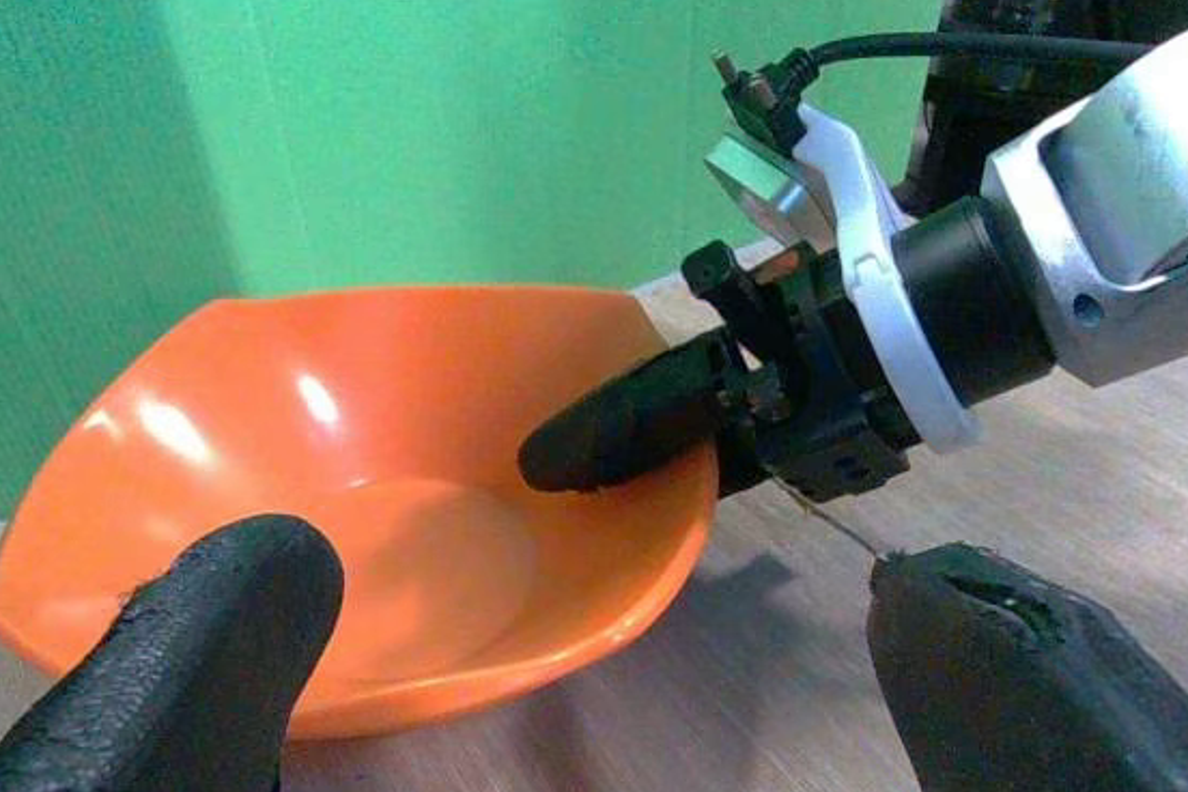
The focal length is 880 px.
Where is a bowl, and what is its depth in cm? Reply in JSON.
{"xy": [369, 414], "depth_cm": 31.5}
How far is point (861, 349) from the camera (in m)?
0.20
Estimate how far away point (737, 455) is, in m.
0.23
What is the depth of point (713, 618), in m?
0.26
